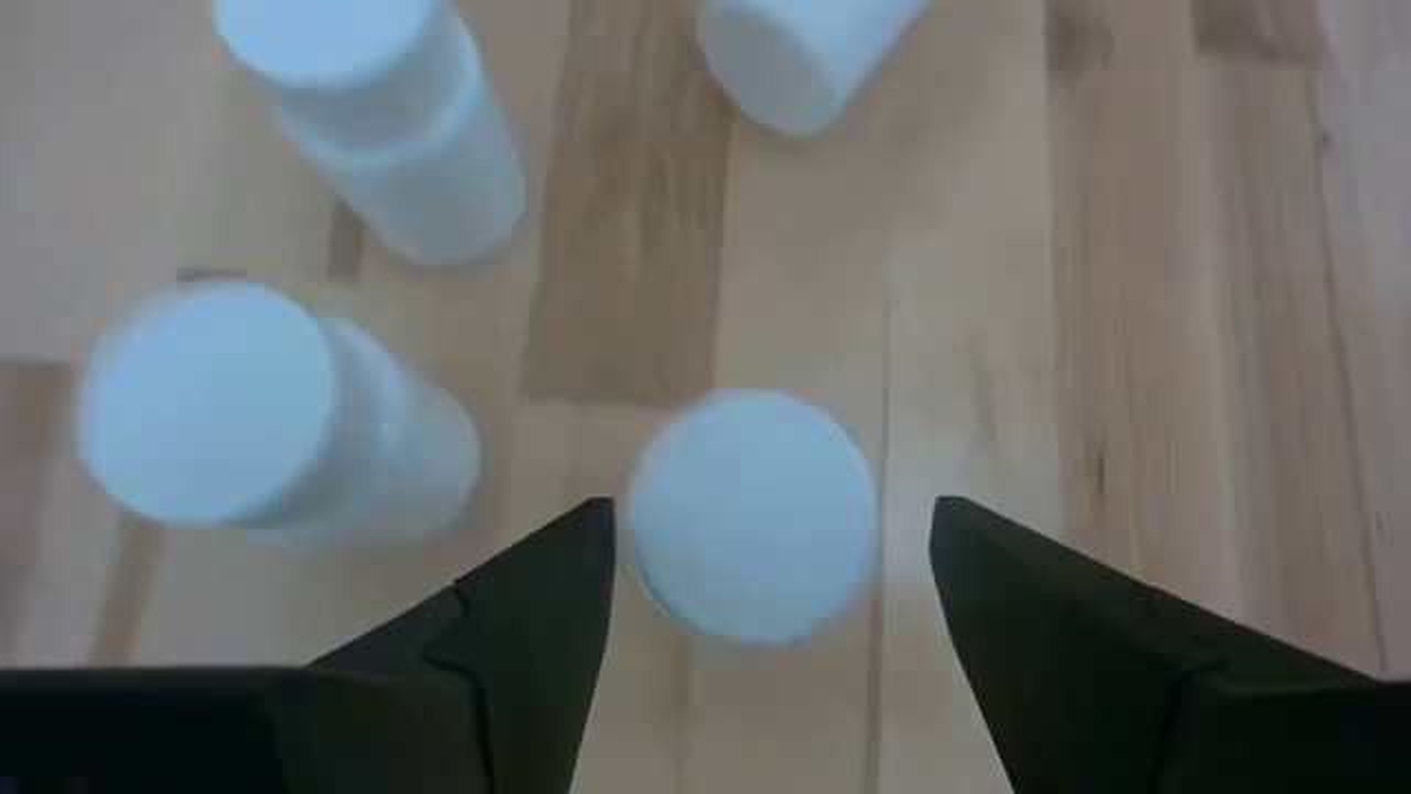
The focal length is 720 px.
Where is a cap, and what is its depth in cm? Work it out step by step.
Position in the image: (752, 495)
Opposite edges: (751, 391), (751, 642)
Apparent size = 642 − 391 = 251 px
Real size ≈ 3.5 cm
Depth = focal length × real size / apparent size = 720 × 3.5 / 251 = 10.0 cm
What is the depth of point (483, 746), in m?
0.060
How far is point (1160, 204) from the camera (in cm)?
19.2
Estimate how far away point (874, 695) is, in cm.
16.2
